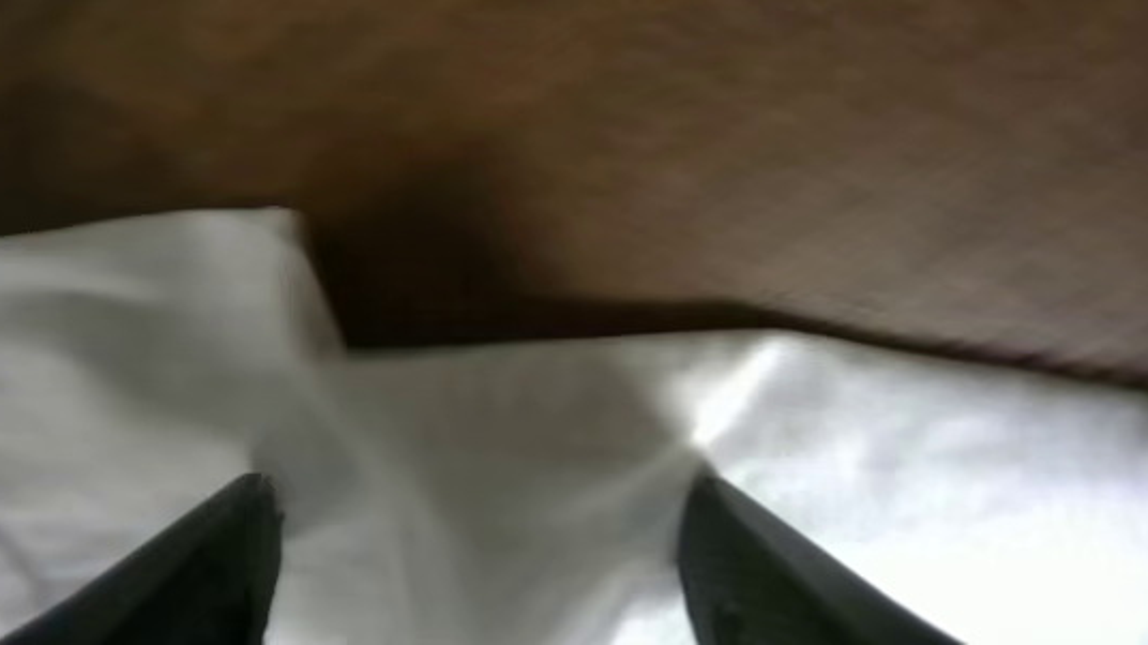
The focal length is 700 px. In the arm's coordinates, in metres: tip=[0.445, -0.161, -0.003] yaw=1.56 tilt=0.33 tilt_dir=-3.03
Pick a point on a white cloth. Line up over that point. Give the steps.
White cloth: at (58, 376)
Where the gripper would land: (476, 508)
Error right in the image ≈ -0.062 m
Error up in the image ≈ 0.016 m
Image right, in the arm's axes = (cos(yaw), sin(yaw)) = (cos(1.56), sin(1.56)) = (0.011, 1.000)
Image up, in the arm's axes = (-sin(yaw), cos(yaw)) = (-1.000, 0.011)
Move = error right · image right + error up · image up = -0.062 · (0.011, 1.000) + 0.016 · (-1.000, 0.011) = (-0.017, -0.062) m
Target = tip + move = (0.445, -0.161) + (-0.017, -0.062) = (0.428, -0.223) m
Length of the move = √((-0.017)² + (-0.062)²) = 0.064 m
Lined up before the move (within 0.02 m)? 0.064 ≥ 0.02, so no
